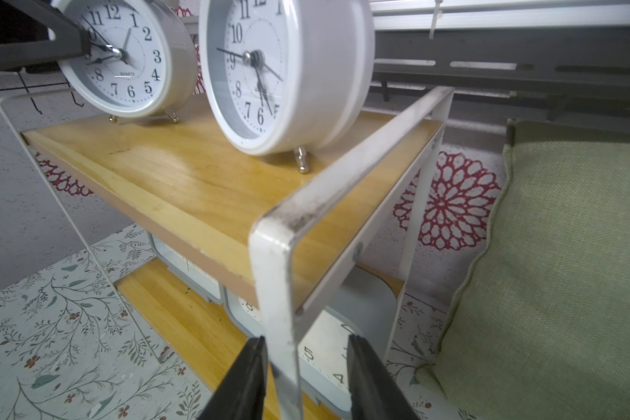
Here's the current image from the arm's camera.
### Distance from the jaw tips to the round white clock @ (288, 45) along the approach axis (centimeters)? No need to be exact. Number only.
4

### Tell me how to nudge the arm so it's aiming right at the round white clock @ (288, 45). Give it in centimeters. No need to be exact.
left 1 / up 10

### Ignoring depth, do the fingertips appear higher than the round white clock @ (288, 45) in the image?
no

